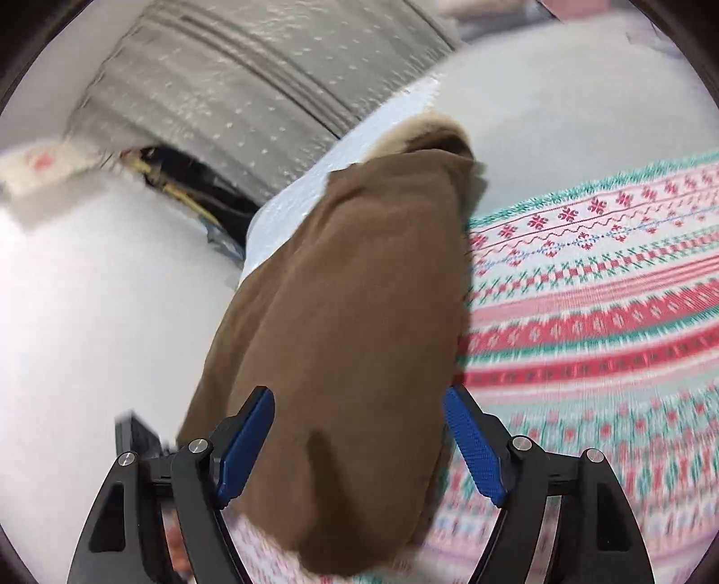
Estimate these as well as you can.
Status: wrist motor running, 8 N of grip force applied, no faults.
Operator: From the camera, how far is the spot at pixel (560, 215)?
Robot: The spot at pixel (560, 215) lies at roughly 156 mm from the camera.
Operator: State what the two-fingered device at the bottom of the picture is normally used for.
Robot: grasping and holding objects
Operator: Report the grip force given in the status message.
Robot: 8 N
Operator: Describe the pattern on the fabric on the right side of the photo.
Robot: colourful stripes with small repeating motifs
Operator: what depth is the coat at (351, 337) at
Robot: The depth of the coat at (351, 337) is 149 mm.
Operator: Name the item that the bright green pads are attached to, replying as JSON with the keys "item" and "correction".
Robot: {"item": "gripper fingers", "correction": "the pads are blue, not bright green"}
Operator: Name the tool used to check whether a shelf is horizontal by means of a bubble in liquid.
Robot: a spirit level
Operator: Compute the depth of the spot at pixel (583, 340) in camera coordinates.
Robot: Measured from the camera, the spot at pixel (583, 340) is 113 mm away.
